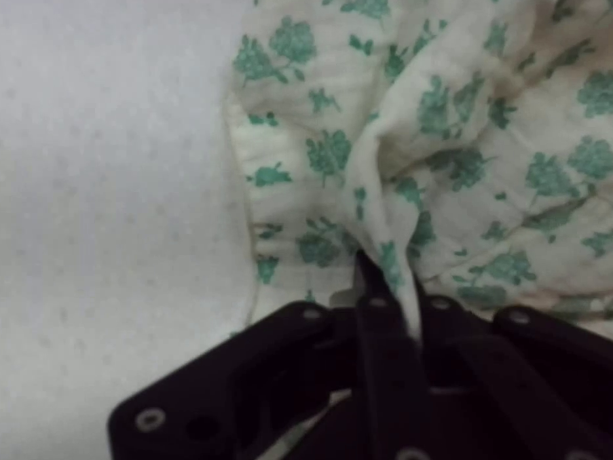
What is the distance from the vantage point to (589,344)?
4.37 inches

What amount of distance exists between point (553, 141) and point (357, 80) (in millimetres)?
64

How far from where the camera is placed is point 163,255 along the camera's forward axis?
174 millimetres

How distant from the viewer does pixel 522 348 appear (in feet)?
0.38

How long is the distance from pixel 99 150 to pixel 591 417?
16.3cm

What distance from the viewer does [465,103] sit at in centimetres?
13.5

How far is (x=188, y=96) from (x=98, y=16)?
39 millimetres

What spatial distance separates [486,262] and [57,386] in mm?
165

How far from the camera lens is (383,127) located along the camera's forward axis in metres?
0.13

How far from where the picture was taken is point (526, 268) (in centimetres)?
15.7

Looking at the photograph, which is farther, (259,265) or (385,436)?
(259,265)

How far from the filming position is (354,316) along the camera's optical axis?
125 mm

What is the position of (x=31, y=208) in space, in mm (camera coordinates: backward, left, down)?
(-171, 99, -8)

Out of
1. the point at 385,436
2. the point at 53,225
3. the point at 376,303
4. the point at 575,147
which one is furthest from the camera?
the point at 53,225

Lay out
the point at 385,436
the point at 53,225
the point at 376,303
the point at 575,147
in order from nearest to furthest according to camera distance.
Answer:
the point at 385,436
the point at 376,303
the point at 575,147
the point at 53,225

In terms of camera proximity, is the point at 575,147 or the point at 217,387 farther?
the point at 575,147

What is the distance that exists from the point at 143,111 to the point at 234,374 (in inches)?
4.18

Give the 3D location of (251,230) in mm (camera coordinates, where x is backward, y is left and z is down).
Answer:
(-163, 19, 0)

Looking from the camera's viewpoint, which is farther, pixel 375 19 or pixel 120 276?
pixel 120 276

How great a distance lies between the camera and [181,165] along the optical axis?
0.552 feet

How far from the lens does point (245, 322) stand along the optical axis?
17.9 centimetres

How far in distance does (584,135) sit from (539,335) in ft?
0.24

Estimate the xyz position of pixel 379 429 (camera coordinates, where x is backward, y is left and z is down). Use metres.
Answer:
(-0.075, -0.011, 0.031)
